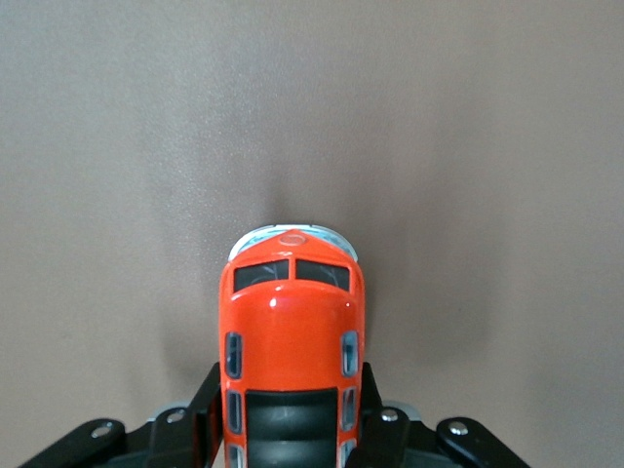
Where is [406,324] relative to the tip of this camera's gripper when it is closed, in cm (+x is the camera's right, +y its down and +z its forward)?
(5.0, -2.5, 0.1)

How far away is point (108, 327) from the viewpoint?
15.7 centimetres

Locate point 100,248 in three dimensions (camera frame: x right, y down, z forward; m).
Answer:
(-0.087, 0.004, 0.152)

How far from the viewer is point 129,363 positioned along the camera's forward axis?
6.26 inches

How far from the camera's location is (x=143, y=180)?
150 millimetres

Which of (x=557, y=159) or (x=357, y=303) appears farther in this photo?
(x=557, y=159)

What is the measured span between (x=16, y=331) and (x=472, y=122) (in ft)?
0.68

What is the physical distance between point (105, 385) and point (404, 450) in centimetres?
12.8

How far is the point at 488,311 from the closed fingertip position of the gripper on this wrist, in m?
0.09

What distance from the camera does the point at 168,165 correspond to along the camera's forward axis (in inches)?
5.89

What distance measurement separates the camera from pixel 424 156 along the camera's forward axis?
0.16 meters

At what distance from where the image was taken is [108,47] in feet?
0.47

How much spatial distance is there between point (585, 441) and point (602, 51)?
0.17m

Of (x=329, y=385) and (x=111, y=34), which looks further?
(x=111, y=34)

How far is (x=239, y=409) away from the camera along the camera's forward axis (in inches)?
4.39

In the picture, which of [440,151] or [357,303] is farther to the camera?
[440,151]

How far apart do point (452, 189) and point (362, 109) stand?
0.165ft

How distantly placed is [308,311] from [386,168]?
75 millimetres

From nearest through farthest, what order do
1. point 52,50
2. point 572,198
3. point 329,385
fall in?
1. point 329,385
2. point 52,50
3. point 572,198

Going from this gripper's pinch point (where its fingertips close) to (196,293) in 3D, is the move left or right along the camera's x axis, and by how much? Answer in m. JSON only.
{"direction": "left", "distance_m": 0.039}

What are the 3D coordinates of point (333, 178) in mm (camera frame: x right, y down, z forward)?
(8, -24, 155)

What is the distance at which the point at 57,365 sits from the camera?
6.18 inches

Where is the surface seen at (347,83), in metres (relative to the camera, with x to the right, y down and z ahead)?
(0.013, -0.062, 0.150)

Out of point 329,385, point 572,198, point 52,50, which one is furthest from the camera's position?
point 572,198

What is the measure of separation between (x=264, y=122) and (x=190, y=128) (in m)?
0.03

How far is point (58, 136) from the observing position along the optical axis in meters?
0.14
